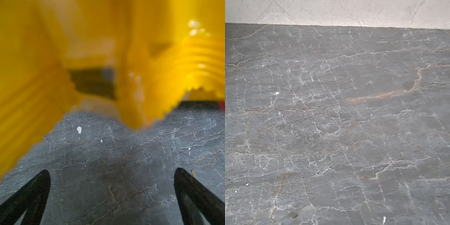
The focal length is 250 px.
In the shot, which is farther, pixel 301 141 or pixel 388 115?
pixel 388 115

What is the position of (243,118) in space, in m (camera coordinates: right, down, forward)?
(-0.098, 0.007, 0.258)

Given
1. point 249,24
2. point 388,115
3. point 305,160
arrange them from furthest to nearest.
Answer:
point 249,24
point 388,115
point 305,160

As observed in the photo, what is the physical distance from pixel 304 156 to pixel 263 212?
0.199 feet

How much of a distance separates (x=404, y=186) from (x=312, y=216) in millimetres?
80

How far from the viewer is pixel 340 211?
0.19m

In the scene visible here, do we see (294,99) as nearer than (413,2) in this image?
Yes

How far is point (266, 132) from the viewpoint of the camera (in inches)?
9.66

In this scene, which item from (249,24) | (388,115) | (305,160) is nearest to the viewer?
(305,160)

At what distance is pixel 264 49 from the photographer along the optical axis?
1.168ft

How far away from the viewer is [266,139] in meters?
0.24

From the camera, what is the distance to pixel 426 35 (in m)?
0.39

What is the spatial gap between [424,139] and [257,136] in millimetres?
158

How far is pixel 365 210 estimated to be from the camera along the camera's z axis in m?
0.19

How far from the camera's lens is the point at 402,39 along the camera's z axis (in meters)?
0.38

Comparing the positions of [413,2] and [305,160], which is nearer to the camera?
[305,160]

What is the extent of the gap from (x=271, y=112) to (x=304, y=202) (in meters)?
0.11

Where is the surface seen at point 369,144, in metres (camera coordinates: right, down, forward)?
(0.029, 0.029, 0.238)

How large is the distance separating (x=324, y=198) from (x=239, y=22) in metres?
0.36

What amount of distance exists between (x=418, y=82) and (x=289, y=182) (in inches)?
7.47

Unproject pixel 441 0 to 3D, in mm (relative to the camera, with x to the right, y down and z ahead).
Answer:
(153, -151, 422)

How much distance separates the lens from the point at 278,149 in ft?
0.75

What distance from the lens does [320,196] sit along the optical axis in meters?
0.20
